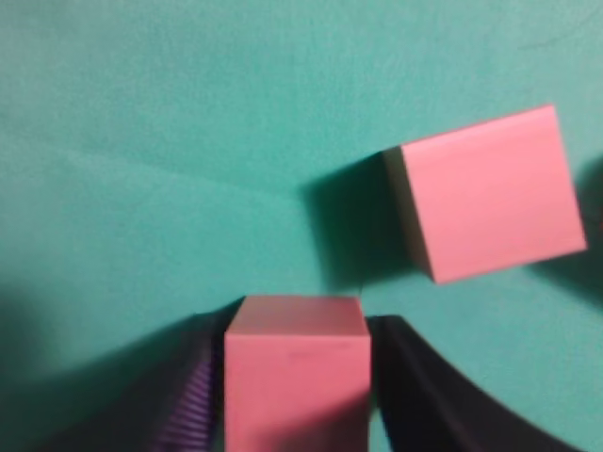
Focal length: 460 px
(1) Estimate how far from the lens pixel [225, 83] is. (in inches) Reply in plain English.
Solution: The depth is 4.9 inches.
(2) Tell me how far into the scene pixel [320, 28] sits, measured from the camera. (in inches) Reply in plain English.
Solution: Estimated at 4.8 inches.
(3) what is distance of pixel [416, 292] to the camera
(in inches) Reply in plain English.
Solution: 5.0 inches from the camera.
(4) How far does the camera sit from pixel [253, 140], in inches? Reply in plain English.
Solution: Approximately 4.9 inches.
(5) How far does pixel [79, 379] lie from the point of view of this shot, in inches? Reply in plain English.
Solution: It's roughly 5.3 inches from the lens.
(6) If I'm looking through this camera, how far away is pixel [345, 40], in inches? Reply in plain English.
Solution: Depth: 4.8 inches.
